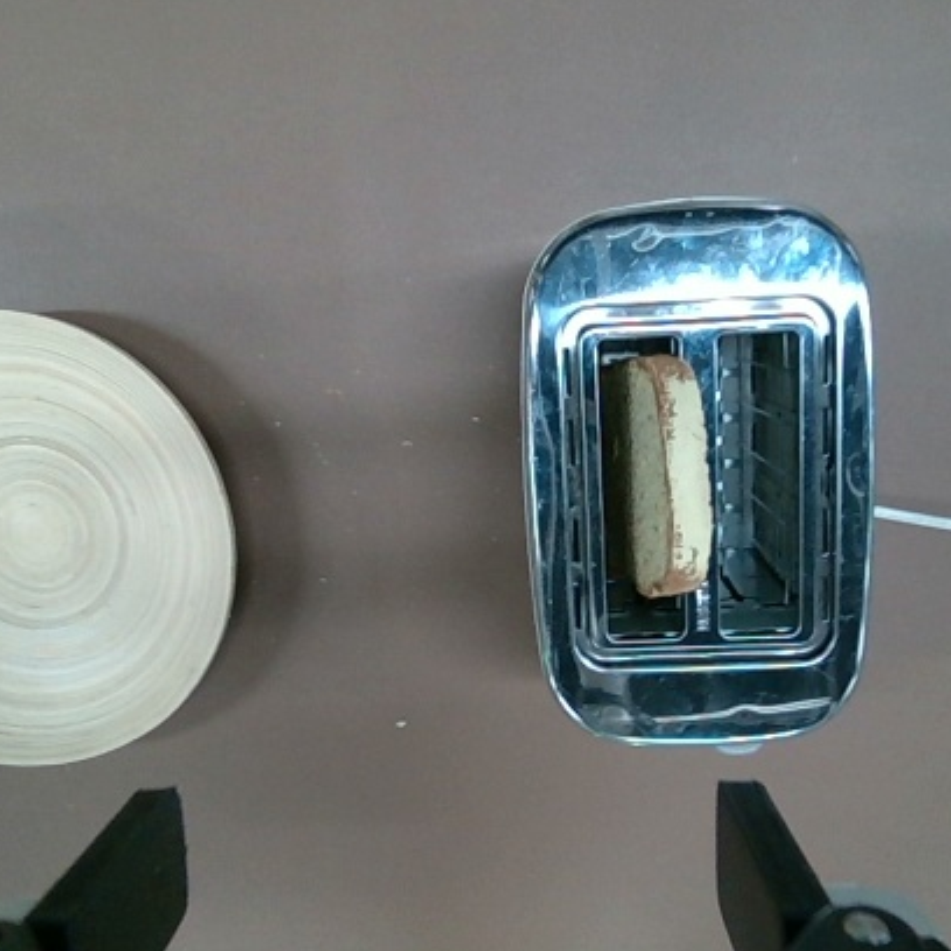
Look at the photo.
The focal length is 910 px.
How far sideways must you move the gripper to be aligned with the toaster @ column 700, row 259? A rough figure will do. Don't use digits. Ninety-three millimetres to the right.
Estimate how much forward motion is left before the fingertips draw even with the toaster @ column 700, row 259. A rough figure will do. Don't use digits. Two hundred thirty-three millimetres.
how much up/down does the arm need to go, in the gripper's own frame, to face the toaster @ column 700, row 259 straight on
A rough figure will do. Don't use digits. One hundred twenty-three millimetres up.
